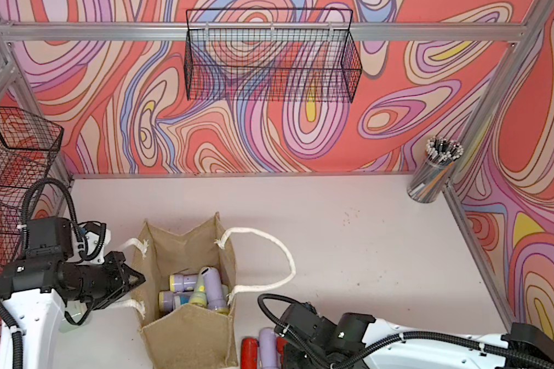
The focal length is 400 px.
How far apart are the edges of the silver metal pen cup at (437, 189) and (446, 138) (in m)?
0.14
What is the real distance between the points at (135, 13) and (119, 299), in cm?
63.2
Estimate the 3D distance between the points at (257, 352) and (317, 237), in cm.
36.0
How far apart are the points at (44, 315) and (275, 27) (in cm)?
73.8
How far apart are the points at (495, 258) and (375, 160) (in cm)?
42.0
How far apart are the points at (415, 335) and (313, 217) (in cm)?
60.7
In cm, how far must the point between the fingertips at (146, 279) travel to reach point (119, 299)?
7.8
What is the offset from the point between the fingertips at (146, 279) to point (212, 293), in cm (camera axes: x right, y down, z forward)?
12.1, 4.4, 9.1
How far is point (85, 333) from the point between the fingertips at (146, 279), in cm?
27.8
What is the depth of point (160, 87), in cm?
104.0
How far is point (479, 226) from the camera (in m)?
1.12
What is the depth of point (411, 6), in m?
0.89
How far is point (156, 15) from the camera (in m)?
0.91
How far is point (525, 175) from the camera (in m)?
0.93
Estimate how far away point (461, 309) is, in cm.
95.7
